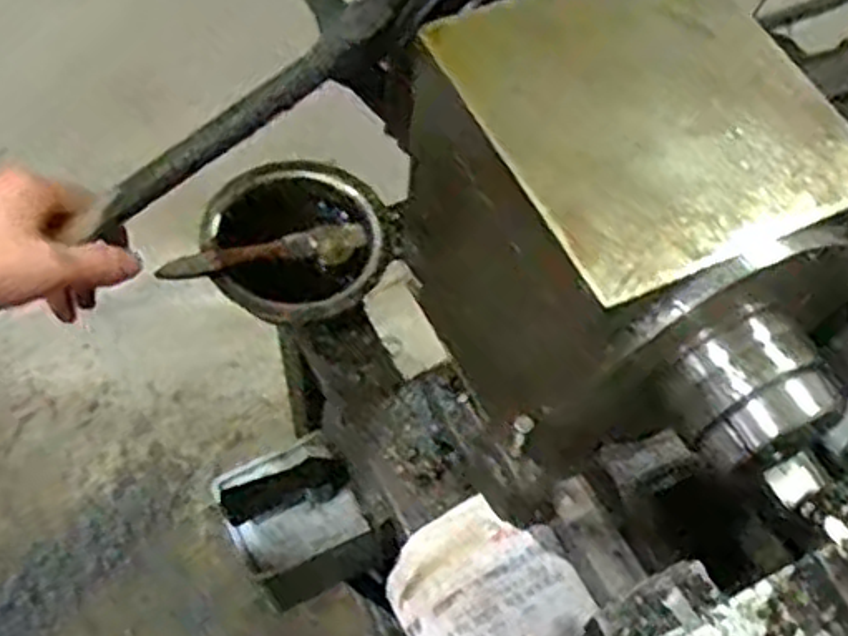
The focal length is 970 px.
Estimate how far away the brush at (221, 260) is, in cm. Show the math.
Edge pixels: (164, 264), (366, 244)
Physical size parallel to the image plane: about 14.3 cm
Size in pixels = sqrt((366 - 164)^2 + (264 - 244)^2) = 203 px
Distance from the camera = focal length * physical size / size in pixels = 970 * 14.3 / 203 = 68.3 cm
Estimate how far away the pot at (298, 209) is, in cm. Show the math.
Edge pixels: (199, 242), (393, 242)
Physical size parallel to the image plane: about 14.1 cm
Size in pixels = 393 - 199 = 194 px
Distance from the camera = focal length * physical size / size in pixels = 970 * 14.1 / 194 = 70.5 cm
